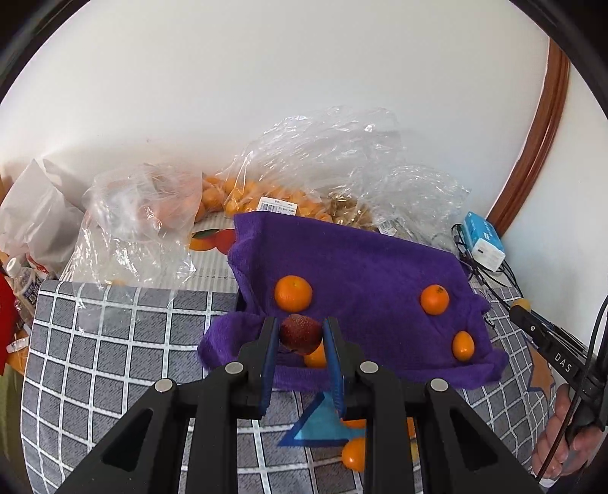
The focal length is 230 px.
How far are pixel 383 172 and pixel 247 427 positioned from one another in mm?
405

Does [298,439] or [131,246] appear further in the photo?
[131,246]

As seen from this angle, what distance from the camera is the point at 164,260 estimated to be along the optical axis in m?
0.23

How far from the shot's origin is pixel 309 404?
18.6 cm

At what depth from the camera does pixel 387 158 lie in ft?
1.17

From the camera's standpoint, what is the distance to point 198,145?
0.33m

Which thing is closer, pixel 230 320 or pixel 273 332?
pixel 273 332

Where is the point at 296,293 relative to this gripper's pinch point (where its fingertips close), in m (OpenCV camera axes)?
(-0.003, -0.006, 0.102)

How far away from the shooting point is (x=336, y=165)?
353 mm

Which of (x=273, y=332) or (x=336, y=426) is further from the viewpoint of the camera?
(x=336, y=426)

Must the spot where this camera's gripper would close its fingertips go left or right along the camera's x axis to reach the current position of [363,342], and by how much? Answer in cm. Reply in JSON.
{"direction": "right", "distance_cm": 6.9}

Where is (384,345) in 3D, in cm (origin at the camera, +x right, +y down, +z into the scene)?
(9.5, 9.1, 23.9)

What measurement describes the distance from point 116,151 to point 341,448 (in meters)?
0.55

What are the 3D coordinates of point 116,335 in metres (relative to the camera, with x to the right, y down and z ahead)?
(-0.189, 0.073, 0.177)

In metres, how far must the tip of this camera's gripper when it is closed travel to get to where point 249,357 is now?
0.05

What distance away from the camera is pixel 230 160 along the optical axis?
1.175 ft

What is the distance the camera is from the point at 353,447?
0.477 ft

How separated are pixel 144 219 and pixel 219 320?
162mm

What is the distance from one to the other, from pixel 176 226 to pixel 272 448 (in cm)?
24.8

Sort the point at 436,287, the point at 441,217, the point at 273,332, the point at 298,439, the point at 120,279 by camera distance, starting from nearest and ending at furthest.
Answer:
the point at 273,332, the point at 298,439, the point at 120,279, the point at 436,287, the point at 441,217

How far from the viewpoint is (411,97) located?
0.30 m

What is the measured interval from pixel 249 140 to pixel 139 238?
0.767 feet

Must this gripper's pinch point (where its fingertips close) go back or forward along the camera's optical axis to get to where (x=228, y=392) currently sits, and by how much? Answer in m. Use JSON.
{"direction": "back", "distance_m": 0.067}

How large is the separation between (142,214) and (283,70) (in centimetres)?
28.8

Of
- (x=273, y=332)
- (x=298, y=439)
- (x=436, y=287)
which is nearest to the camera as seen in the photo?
(x=273, y=332)

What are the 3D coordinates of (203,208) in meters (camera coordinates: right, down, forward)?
(-0.146, -0.084, 0.324)

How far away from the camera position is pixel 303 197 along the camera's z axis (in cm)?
34.4
